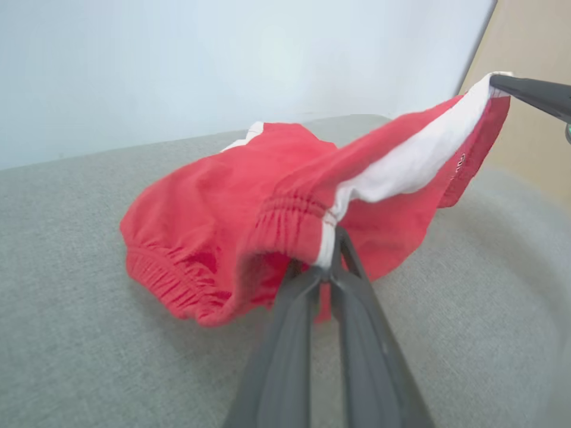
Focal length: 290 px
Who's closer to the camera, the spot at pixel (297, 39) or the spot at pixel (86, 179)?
the spot at pixel (86, 179)
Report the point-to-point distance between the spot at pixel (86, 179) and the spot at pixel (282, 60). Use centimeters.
49.2 cm
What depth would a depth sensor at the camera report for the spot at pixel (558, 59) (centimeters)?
91.6 cm
